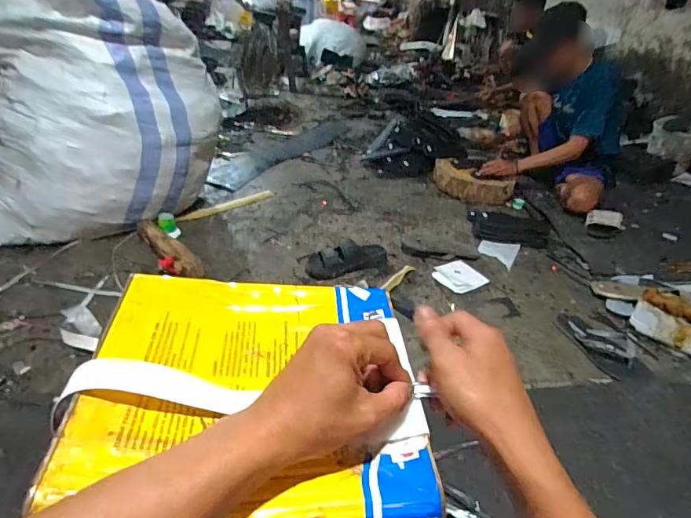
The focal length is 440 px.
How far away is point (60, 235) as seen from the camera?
3.962 feet

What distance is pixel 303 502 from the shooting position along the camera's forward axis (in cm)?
28.8

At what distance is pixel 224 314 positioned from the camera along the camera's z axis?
0.415m

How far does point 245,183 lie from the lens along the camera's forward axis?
1752 mm

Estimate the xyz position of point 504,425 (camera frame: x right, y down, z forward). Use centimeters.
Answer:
(10.6, 11.1, 29.1)

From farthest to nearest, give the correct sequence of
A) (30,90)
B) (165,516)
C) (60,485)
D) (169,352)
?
(30,90) → (169,352) → (60,485) → (165,516)

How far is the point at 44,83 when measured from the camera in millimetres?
1062

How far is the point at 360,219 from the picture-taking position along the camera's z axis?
1623mm

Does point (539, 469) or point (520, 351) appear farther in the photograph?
point (520, 351)

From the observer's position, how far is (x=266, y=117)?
2.458 m

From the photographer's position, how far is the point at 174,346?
0.373m

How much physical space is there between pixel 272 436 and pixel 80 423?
0.133 m

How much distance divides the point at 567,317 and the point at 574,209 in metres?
0.632

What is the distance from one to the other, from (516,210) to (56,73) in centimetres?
158.9

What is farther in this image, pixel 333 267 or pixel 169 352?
pixel 333 267

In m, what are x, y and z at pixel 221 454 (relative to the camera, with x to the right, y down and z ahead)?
(-0.074, 0.116, 0.258)

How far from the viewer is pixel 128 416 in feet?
1.016

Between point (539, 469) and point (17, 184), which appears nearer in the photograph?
point (539, 469)

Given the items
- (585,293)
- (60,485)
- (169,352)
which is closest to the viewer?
(60,485)

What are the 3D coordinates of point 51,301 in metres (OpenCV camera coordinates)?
(-0.708, 0.103, 1.049)

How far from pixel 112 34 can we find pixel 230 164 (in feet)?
2.684

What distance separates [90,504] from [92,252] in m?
1.160

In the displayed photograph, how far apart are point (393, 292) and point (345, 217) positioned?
1.534 ft
